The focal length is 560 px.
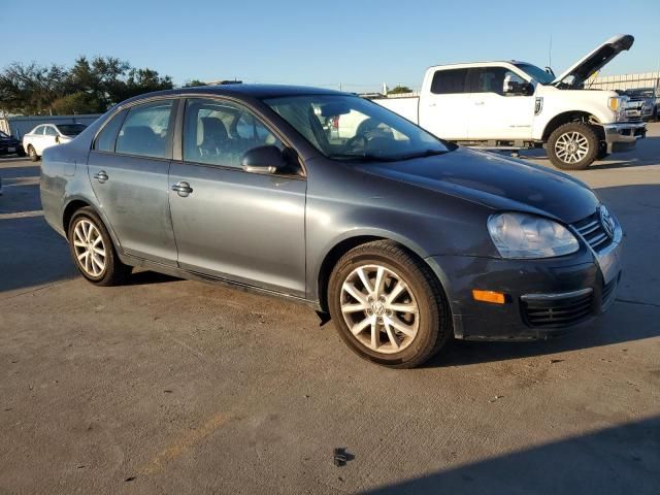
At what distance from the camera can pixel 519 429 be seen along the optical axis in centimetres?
261

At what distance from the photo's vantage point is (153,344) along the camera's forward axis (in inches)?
147

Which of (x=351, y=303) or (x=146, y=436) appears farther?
(x=351, y=303)

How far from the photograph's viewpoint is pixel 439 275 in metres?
2.97

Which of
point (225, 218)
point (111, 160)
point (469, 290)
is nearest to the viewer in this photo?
point (469, 290)

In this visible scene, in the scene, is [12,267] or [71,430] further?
[12,267]

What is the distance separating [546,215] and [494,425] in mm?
1137

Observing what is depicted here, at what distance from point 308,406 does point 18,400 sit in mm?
1632

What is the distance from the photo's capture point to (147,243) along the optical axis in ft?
14.1

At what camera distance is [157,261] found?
4301mm

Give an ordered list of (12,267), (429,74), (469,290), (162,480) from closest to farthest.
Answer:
(162,480)
(469,290)
(12,267)
(429,74)

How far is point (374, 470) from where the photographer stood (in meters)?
2.38

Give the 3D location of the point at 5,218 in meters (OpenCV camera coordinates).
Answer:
(-4.94, -0.45, 8.48)

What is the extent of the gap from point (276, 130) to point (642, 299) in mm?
2895

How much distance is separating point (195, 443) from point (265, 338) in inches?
46.0

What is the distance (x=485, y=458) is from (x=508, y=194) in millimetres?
1433

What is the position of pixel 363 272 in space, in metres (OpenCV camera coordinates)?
(0.19, 0.15, 3.20)

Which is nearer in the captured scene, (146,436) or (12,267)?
(146,436)

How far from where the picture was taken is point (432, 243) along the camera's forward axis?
2.96 m

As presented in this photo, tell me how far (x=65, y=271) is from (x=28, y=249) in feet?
4.28

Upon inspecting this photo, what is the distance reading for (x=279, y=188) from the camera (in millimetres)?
3467

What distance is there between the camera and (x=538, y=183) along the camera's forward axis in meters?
3.40

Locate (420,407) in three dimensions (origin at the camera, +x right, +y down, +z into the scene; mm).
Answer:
(460, 818, 2838)
